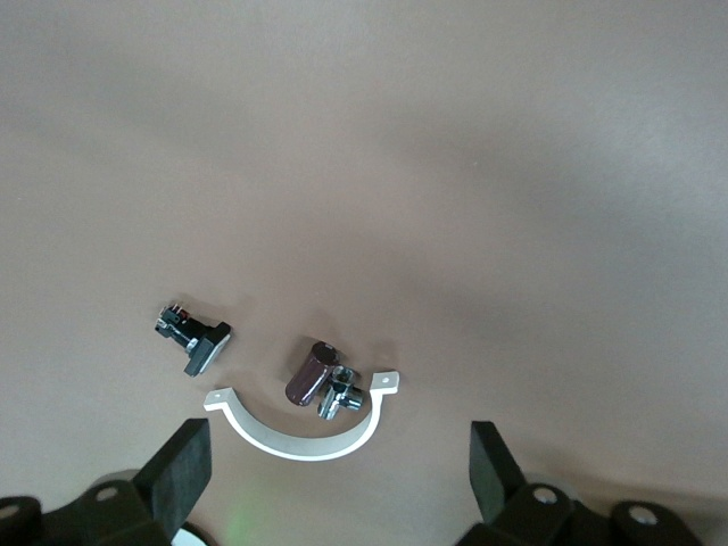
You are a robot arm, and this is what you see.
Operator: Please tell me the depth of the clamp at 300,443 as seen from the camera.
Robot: 18.8 inches.
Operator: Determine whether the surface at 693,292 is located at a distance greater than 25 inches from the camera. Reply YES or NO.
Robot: NO.
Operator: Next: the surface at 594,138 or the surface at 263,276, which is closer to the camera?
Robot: The surface at 594,138.
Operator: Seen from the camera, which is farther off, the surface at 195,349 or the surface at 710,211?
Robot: The surface at 195,349.
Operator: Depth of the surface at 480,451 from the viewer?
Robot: 5.4 inches.
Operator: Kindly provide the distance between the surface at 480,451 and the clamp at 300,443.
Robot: 14.9 inches.
